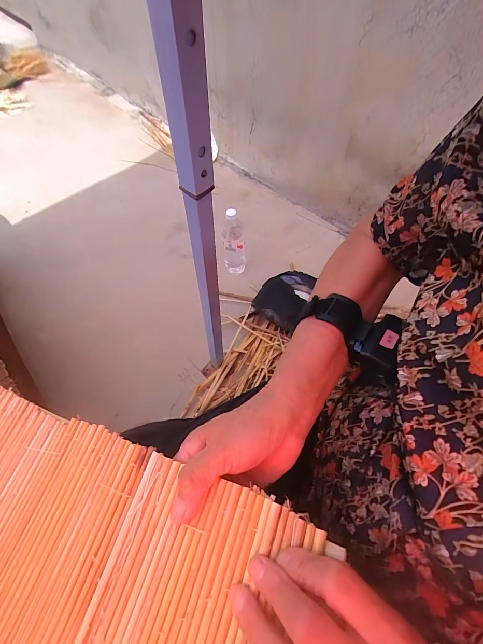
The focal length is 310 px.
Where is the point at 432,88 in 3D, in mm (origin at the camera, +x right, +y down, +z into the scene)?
(428, -524, 706)

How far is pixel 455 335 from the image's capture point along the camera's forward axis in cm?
20.4

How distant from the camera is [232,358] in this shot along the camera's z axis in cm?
85.7

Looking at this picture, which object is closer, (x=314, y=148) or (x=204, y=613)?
(x=204, y=613)

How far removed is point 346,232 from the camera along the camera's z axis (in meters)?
1.170

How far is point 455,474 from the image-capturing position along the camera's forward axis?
19.3 centimetres

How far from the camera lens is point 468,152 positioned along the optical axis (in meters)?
0.205

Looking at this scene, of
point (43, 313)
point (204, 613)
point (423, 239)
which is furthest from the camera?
point (43, 313)

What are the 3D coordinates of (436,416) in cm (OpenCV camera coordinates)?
(13.0, 6.3, 21.0)

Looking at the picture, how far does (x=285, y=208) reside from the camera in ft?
4.152

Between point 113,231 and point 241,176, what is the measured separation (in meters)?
0.600

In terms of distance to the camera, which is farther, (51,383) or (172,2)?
(51,383)

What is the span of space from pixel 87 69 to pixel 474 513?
251.2 cm

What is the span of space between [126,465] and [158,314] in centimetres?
80.9

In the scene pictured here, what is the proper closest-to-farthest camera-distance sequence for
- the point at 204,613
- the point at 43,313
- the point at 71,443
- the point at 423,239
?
the point at 204,613, the point at 423,239, the point at 71,443, the point at 43,313

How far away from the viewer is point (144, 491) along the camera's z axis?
25.6cm

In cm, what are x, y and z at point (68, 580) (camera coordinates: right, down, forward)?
(-13.4, 20.0, 24.4)

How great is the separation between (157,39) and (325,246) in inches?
36.96

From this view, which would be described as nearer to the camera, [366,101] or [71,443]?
[71,443]

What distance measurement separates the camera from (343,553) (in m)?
0.206

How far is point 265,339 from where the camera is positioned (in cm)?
85.2

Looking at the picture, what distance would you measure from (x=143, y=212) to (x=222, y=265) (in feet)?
1.719

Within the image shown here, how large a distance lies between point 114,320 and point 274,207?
0.751 meters
